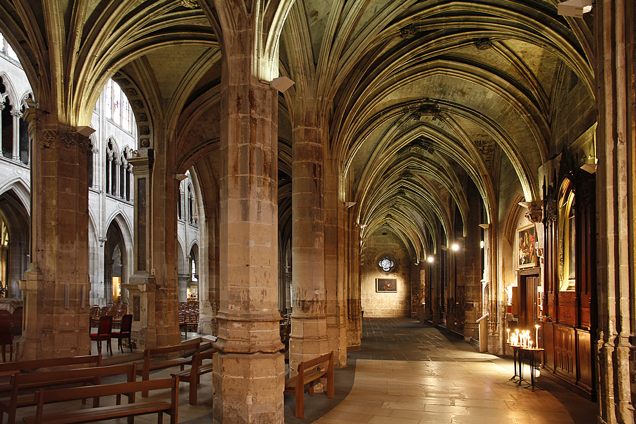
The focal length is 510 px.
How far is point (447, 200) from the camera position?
2552cm

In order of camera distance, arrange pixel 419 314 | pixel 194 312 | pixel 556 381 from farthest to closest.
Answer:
pixel 419 314
pixel 194 312
pixel 556 381

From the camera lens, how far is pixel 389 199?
3164 cm

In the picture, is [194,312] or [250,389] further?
[194,312]

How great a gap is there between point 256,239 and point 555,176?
8855 mm

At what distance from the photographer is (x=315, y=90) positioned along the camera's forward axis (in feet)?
33.1

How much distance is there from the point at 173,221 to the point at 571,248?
971cm

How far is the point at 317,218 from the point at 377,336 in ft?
44.4

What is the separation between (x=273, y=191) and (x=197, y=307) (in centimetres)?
1861

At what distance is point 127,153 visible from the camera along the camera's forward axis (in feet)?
84.8

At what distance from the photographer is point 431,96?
16.6 meters

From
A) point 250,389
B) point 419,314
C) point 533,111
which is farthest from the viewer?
point 419,314

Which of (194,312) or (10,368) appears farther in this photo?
(194,312)

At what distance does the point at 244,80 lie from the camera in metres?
6.32

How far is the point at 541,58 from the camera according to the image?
12.9 metres

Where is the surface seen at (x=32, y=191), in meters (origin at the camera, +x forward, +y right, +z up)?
(9.39, -5.30, 0.38)

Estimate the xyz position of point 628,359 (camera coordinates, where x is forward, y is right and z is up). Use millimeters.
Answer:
(5573, 3405, -1616)

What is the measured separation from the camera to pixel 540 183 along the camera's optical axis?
545 inches

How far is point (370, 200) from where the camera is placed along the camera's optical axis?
23.9m

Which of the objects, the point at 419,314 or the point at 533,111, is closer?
the point at 533,111

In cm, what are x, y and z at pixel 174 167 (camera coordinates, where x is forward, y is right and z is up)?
(1369, -388, 119)

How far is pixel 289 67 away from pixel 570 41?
558 cm

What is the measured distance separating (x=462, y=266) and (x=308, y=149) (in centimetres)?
1401
